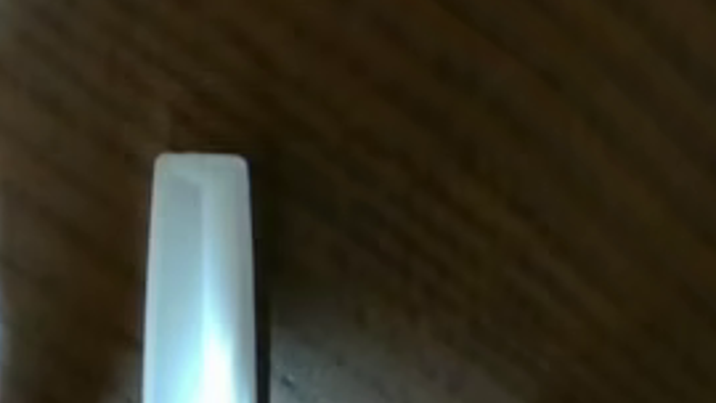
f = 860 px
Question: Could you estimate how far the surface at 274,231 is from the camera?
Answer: It's roughly 8.1 centimetres from the lens.

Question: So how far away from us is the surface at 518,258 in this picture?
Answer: It's 8.2 centimetres away.

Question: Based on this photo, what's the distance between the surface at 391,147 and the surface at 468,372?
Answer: Just about 2.4 centimetres.

